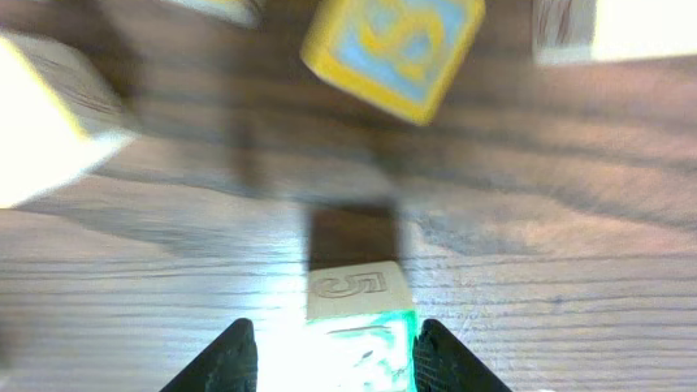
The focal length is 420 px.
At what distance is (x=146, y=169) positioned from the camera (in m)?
0.123

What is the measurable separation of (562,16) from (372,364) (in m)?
0.101

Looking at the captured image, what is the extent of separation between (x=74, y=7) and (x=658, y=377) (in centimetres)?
22.3

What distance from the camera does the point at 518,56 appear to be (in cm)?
12.3

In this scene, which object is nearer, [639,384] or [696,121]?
[696,121]

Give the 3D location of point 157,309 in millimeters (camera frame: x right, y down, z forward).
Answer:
(-62, 37, 134)

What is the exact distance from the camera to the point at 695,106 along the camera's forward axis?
131 mm

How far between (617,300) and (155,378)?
0.159 meters

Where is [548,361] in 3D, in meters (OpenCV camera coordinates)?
(0.070, 0.058, 0.150)

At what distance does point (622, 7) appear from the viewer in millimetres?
92

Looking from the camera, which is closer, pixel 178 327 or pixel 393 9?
pixel 393 9

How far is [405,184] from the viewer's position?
0.130 metres

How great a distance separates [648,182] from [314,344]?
0.377ft

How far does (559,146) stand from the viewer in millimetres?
131

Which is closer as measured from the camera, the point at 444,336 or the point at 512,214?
the point at 444,336

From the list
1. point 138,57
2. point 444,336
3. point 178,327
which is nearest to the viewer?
point 444,336

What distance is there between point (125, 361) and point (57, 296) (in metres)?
0.031

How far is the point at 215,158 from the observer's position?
0.406 feet

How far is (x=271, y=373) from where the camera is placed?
0.143 meters

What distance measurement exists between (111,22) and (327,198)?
3.06 inches

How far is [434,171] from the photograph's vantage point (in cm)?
13.0

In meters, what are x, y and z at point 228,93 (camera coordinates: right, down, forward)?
(-0.035, -0.029, 0.120)

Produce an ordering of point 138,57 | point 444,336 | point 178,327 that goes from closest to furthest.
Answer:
point 444,336, point 138,57, point 178,327
